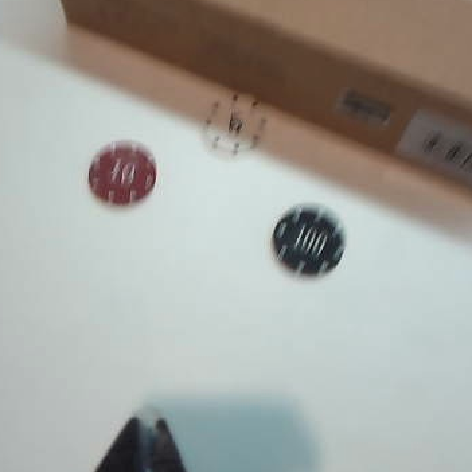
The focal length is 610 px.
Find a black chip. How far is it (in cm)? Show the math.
Position in the image: (311, 238)
Endpoints: (282, 216), (334, 267)
Size in pixels = √((334 - 282)² + (267 - 216)²) = 73 px
True size ≈ 3.9 cm
Distance from the camera = focal length × true size / size in pixels = 610 × 3.9 / 73 = 32.6 cm
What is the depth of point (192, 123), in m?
0.360
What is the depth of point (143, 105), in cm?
36.5
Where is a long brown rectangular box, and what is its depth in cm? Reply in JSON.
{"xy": [331, 31], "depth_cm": 30.0}
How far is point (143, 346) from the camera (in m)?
0.310
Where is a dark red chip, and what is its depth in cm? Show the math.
Position in the image: (123, 174)
Endpoints: (88, 174), (156, 174)
Size in pixels = 156 - 88 = 68 px
True size ≈ 3.9 cm
Distance from the camera = focal length × true size / size in pixels = 610 × 3.9 / 68 = 35.0 cm
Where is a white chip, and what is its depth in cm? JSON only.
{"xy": [233, 124], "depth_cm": 35.8}
